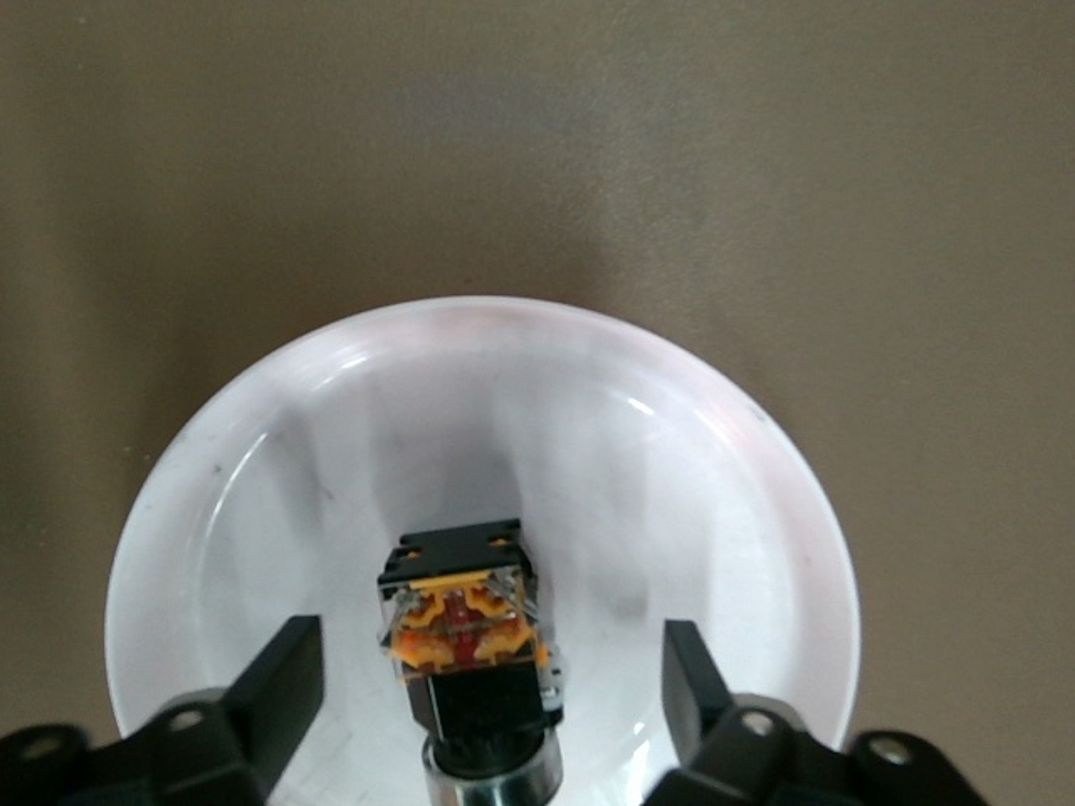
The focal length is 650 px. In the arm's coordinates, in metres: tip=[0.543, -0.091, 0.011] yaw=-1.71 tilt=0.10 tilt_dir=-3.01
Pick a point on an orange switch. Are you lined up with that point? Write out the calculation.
Orange switch: at (472, 650)
Going straight down, the gripper lands at: (498, 642)
Offset right in the picture ~ -0.005 m
Offset up in the picture ~ 0.009 m
Picture right, in the arm's axes = (cos(yaw), sin(yaw)) = (cos(-1.71), sin(-1.71)) = (-0.139, -0.990)
Picture up, in the arm's axes = (-sin(yaw), cos(yaw)) = (0.990, -0.139)
Move = offset right * picture right + offset up * picture up = -0.005 * (-0.139, -0.990) + 0.009 * (0.990, -0.139) = (0.010, 0.004) m
New position = tip + move = (0.543, -0.091) + (0.010, 0.004) = (0.553, -0.087) m
Length of the move = sqrt(0.010**2 + 0.004**2) = 0.011 m
Lined up (within 0.02 m)? 0.011 < 0.02, so yes
